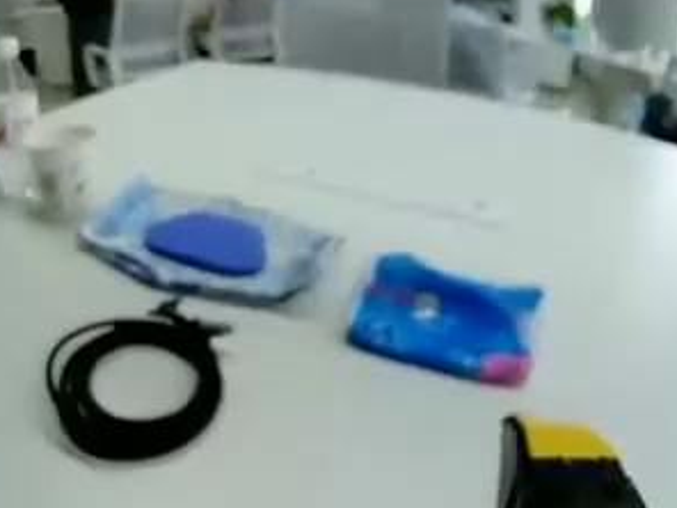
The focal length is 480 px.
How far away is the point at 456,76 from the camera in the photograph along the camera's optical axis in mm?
1811

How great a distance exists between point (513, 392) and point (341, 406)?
11.8 centimetres

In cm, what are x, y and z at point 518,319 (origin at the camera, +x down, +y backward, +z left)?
(4.8, -33.2, -13.1)

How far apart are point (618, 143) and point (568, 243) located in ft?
1.727

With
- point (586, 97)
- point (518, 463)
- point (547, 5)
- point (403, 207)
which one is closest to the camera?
point (518, 463)

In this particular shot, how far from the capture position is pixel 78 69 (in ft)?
9.729

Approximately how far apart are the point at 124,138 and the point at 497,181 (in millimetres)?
512

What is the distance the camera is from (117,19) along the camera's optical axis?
215.7 centimetres

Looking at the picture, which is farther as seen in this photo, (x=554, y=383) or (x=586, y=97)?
(x=586, y=97)

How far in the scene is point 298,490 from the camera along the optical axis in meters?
0.230

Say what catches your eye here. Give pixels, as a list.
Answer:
- cable [136,383]

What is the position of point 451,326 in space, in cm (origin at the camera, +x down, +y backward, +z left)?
(5.1, -33.8, -8.2)

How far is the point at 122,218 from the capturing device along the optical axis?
406 millimetres

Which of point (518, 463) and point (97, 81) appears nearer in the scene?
point (518, 463)

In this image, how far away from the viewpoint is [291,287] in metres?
0.348

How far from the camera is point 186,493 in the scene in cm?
21.7

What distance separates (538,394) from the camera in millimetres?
304

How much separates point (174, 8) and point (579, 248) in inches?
102.74
